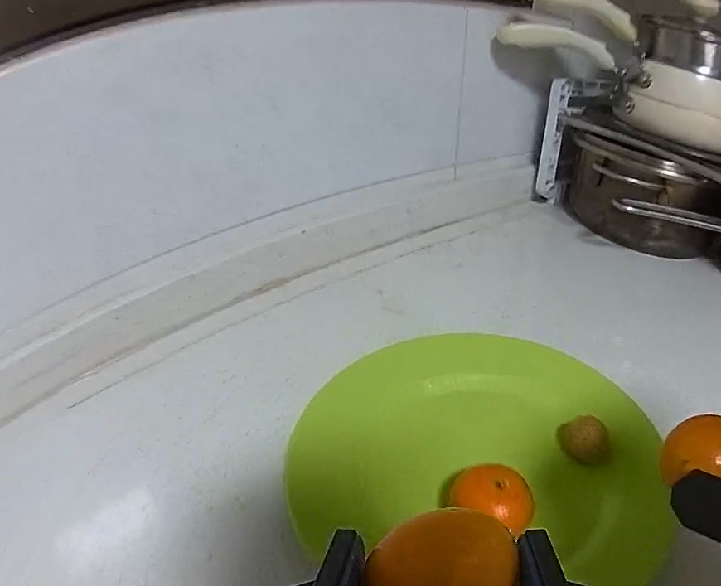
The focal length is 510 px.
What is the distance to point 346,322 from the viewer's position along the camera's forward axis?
1.341 ft

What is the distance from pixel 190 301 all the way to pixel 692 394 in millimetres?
407

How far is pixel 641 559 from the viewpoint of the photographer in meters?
0.197

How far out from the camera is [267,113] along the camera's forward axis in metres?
0.402

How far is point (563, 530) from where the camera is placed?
0.229 meters

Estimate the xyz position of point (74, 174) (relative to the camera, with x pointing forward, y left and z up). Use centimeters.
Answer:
(32.5, 20.9, 9.7)

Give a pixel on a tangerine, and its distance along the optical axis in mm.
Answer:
(491, 493), 218 mm

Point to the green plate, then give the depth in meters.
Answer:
(411, 422), 0.302 meters

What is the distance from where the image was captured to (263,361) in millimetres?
371

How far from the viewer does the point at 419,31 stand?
0.446m

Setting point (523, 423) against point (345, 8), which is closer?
point (523, 423)

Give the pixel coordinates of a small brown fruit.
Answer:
(583, 439)

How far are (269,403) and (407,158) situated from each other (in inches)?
11.61

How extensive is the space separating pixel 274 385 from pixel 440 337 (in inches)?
4.72

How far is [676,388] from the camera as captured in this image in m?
0.327

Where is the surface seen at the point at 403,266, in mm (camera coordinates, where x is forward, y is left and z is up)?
(484, -40, 25)

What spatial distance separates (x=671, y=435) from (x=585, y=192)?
18.54 inches

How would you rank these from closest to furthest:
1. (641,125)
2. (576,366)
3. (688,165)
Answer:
(576,366)
(688,165)
(641,125)

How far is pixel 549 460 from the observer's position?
0.270 meters

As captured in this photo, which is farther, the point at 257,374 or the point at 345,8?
the point at 345,8
